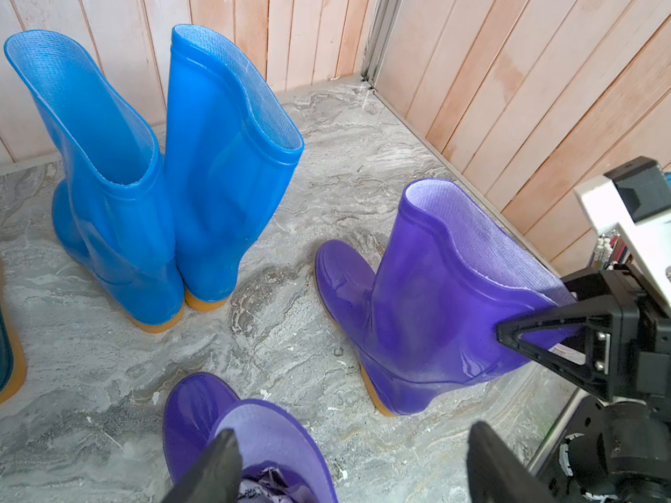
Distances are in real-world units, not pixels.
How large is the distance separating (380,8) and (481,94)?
0.280 metres

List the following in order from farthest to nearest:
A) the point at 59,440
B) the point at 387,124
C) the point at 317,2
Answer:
the point at 387,124 > the point at 317,2 > the point at 59,440

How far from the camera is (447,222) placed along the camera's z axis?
0.933 ft

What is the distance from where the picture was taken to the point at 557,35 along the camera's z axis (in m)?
0.550

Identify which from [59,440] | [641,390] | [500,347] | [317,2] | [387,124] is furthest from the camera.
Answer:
[387,124]

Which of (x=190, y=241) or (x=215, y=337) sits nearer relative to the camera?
(x=190, y=241)

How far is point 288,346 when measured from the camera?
1.559 feet

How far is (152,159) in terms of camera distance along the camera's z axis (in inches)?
9.55

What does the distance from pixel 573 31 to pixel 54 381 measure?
32.20 inches

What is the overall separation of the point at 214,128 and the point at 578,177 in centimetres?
61.7

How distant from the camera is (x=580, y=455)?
448 mm

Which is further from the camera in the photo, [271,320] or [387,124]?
[387,124]

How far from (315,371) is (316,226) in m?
0.212

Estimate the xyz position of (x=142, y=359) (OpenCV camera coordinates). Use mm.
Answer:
(-219, 115, 432)

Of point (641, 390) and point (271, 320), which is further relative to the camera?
point (271, 320)

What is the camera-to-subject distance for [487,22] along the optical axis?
62.1cm

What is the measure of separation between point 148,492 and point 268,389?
14.1cm

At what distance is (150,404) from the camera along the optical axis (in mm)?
412

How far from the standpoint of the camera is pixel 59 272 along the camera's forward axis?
1.514 feet

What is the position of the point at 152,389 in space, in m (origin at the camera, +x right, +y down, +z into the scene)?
(-0.201, 0.143, 0.420)

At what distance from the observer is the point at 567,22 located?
53.3cm

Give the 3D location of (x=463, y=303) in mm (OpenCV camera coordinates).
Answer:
(102, 38, 283)

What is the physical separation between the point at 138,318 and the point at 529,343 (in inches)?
15.50
